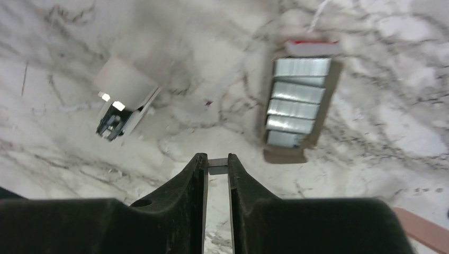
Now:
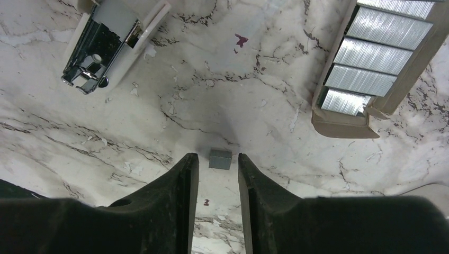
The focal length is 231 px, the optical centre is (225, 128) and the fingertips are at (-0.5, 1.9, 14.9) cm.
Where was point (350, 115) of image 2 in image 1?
[289, 147]
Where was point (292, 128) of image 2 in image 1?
[253, 158]
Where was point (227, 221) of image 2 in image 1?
[217, 237]
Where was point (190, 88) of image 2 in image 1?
[178, 133]
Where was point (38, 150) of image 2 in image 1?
[72, 181]
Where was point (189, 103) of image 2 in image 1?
[178, 143]
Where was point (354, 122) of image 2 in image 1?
[293, 152]
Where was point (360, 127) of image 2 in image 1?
[298, 155]
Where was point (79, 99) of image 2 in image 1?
[103, 144]
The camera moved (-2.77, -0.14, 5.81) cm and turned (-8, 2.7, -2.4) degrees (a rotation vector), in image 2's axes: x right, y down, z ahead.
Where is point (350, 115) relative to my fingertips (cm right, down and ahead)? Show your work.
Same point in image 1: (289, 147)
Lens distortion: small
Without the rotation = (289, 147) rotated by (8, -2.7, 2.4) degrees = (277, 117)
Parallax in x = 277 − 350 = -73 px
Pixels from centre = 277 − 225 = 52 px
Depth = (focal length × move right − pixels from centre × move ahead) / parallax = (231 × (-2.77) − 52 × 5.81) / (-73) = (-639.87 − 302.12) / (-73) = -941.99 / (-73) = 12.9 cm
Right of the camera = (x − centre x) × depth / focal length = (350 − 225) × 12.9 / 231 = 7.0 cm
Down from the camera = (y − centre y) × depth / focal length = (115 − 128) × 12.9 / 231 = -0.7 cm
From the fingertips = (right, down, depth) − fingertips = (7.0, -0.7, 12.9) − (-0.5, 1.9, 14.9) = (7.5, -2.6, -2.0) cm
Between the fingers? no
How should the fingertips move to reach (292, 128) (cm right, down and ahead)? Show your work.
Same point in image 1: (253, 158)
Lens distortion: small
Without the rotation = (253, 158) rotated by (8, -2.7, 2.4) degrees = (241, 126)
Parallax in x = 241 − 292 = -51 px
Pixels from centre = 241 − 225 = 16 px
Depth = (focal length × move right − pixels from centre × move ahead) / parallax = (231 × (-2.77) − 16 × 5.81) / (-51) = (-639.87 − 92.96) / (-51) = -732.83 / (-51) = 14.4 cm
Right of the camera = (x − centre x) × depth / focal length = (292 − 225) × 14.4 / 231 = 4.2 cm
Down from the camera = (y − centre y) × depth / focal length = (128 − 128) × 14.4 / 231 = 0.0 cm
From the fingertips = (right, down, depth) − fingertips = (4.2, 0.0, 14.4) − (-0.5, 1.9, 14.9) = (4.7, -1.9, -0.5) cm
Between the fingers? maybe
